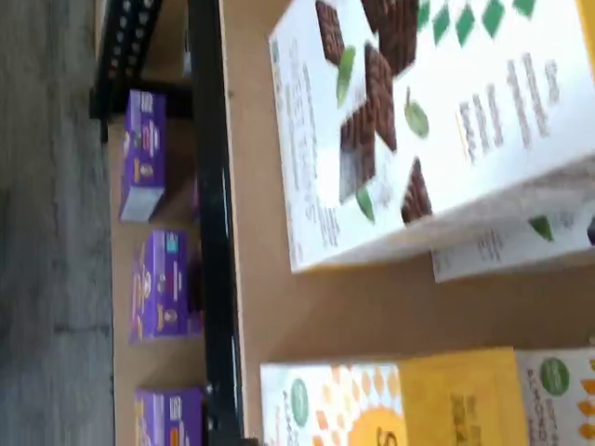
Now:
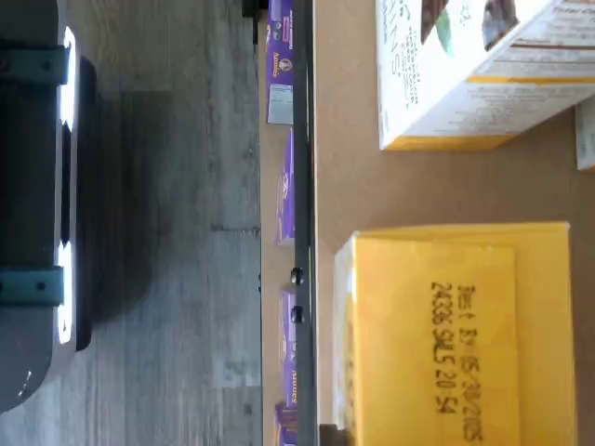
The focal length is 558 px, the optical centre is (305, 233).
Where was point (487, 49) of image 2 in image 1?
[405, 223]
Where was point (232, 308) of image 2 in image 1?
[80, 416]
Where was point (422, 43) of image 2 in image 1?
[341, 204]
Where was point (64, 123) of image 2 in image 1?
out of view
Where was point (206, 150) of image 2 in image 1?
[50, 248]
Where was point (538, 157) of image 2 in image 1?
[407, 274]
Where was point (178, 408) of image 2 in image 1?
out of view
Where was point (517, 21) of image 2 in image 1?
[432, 213]
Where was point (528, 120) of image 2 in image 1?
[409, 254]
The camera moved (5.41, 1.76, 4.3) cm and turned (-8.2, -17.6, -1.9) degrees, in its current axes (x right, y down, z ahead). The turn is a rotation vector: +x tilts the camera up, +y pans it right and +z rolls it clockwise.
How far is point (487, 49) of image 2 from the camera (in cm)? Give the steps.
Same point in image 1: (405, 223)
Lens distortion: small
Without the rotation = (405, 223) rotated by (8.2, 17.6, 1.9) degrees = (604, 143)
Shift in x = 604 - 487 = 117 px
Pixels from centre = 604 - 305 = 299 px
Depth = (focal length * move right - pixels from centre * move ahead) / shift = (558 * 5.41 - 299 * 4.3) / 117 = (3018.78 - 1285.7) / 117 = 1733.08 / 117 = 14.8 cm
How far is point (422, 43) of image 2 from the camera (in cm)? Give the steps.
Same point in image 1: (341, 204)
Lens distortion: small
Without the rotation = (341, 204) rotated by (8.2, 17.6, 1.9) degrees = (528, 121)
Shift in x = 528 - 422 = 106 px
Pixels from centre = 528 - 305 = 223 px
Depth = (focal length * move right - pixels from centre * move ahead) / shift = (558 * 5.41 - 223 * 4.3) / 106 = (3018.78 - 958.9) / 106 = 2059.88 / 106 = 19.4 cm
